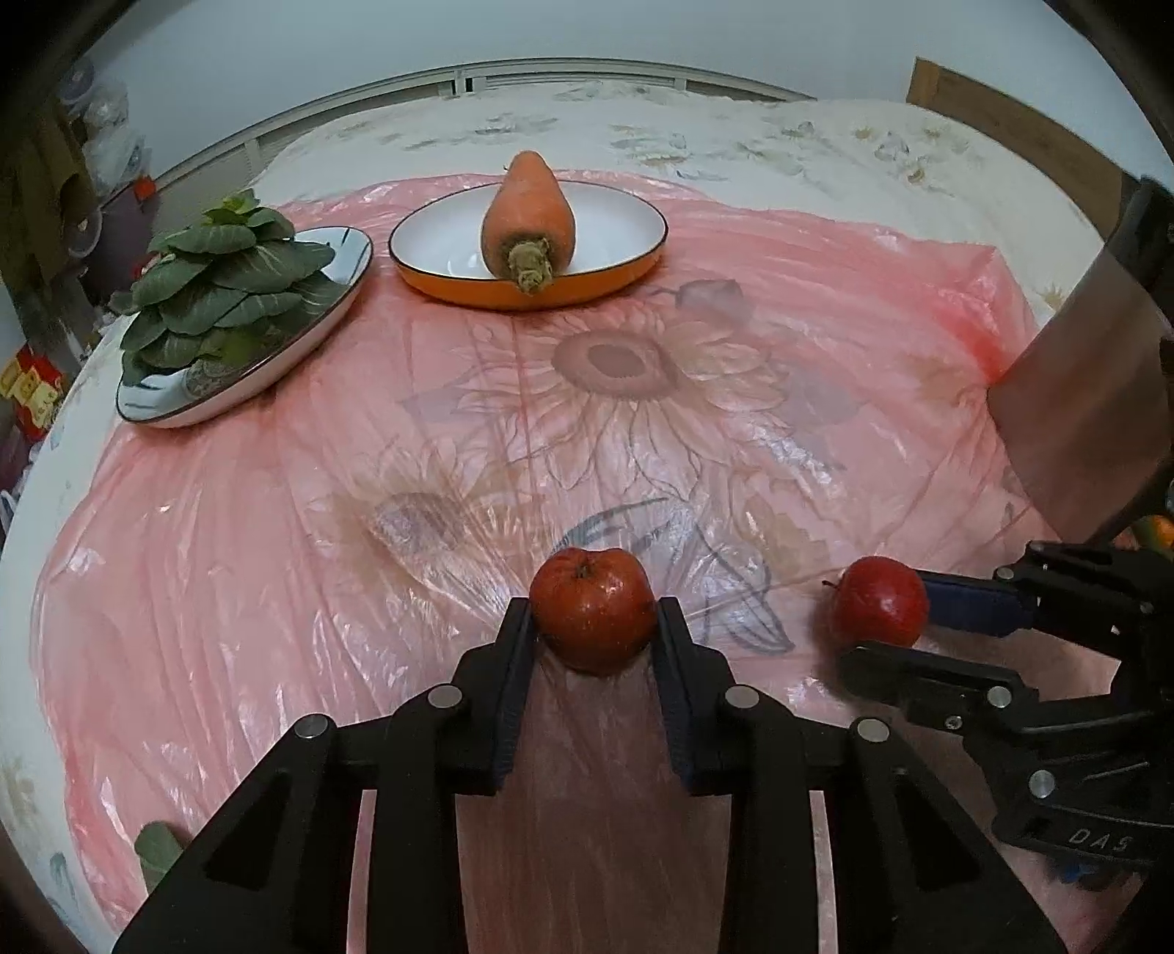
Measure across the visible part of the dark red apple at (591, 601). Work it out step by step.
True size ≈ 3.4 cm
Endpoints: (573, 547), (615, 672)
Size in pixels = sqrt((615 - 573)^2 + (672 - 547)^2) = 132 px
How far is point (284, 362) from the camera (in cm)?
16.6
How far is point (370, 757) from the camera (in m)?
0.064
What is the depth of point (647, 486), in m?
0.150
